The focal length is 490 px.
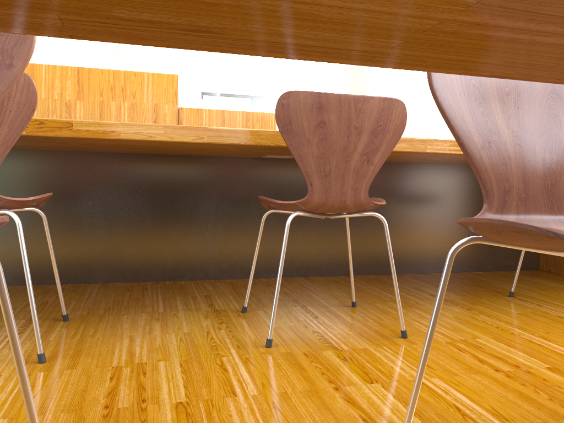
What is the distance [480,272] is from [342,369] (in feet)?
5.38

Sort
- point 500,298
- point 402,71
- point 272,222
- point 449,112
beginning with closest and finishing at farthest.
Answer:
point 449,112 → point 500,298 → point 272,222 → point 402,71

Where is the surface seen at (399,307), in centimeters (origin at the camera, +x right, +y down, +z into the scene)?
(34, 28, 143)

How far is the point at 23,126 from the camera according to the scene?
1.15 m

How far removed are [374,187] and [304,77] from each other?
513 cm

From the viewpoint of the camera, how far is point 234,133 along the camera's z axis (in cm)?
147

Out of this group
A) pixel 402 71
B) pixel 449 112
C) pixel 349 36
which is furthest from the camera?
pixel 402 71

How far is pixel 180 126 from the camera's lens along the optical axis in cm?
142

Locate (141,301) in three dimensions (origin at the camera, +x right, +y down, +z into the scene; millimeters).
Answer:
(-515, 330, 1788)

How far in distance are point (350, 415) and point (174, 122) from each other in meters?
1.76

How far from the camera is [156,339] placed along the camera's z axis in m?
1.37

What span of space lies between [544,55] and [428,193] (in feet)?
6.96

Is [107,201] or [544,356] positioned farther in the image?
[107,201]

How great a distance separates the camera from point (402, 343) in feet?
4.53

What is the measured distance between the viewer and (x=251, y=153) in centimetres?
194

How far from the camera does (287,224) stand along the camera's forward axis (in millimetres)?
1348

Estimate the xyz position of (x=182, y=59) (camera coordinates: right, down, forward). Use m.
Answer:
(-1.36, -2.09, 6.70)

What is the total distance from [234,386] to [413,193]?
165cm

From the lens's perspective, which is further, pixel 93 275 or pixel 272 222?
pixel 272 222

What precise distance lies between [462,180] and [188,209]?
1.40m

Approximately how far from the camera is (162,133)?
1412 mm

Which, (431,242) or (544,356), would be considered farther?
(431,242)

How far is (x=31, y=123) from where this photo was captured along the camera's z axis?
4.33 feet
